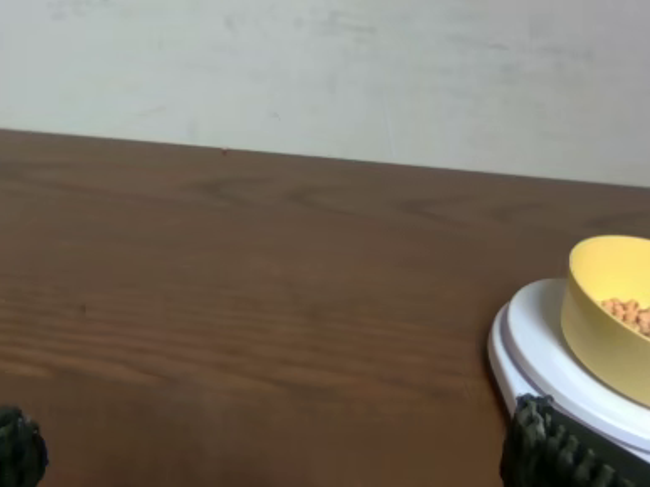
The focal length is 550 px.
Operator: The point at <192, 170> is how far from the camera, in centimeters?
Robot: About 54.0 centimeters.
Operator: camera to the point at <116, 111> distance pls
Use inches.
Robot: 22.3 inches, roughly.
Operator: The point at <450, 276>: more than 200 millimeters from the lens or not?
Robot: yes
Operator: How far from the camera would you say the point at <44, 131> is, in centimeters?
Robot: I'd estimate 56.8 centimeters.
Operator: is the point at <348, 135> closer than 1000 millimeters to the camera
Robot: yes
